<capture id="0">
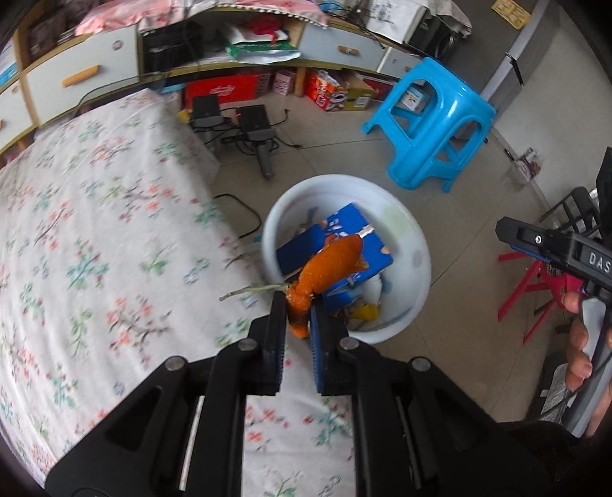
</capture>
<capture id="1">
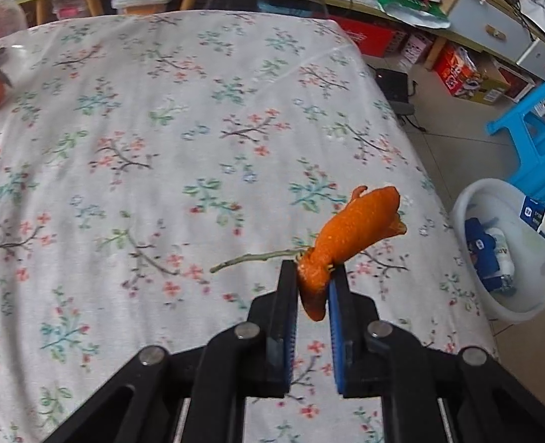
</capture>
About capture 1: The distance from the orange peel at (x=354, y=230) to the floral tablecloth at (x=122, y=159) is 0.193 m.
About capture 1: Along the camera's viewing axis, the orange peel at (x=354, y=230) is 0.111 m out.
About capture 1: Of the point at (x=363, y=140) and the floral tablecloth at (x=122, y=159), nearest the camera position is the floral tablecloth at (x=122, y=159).
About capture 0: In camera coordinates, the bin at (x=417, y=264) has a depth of 0.252 m.
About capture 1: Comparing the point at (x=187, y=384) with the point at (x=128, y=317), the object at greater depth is the point at (x=128, y=317).
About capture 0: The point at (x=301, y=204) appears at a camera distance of 0.275 m.
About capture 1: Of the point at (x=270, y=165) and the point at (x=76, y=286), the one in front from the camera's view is the point at (x=76, y=286).
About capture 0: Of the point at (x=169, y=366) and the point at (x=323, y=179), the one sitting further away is the point at (x=323, y=179).
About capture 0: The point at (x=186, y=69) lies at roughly 0.528 m from the camera.
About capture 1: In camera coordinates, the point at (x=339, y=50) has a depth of 0.339 m.
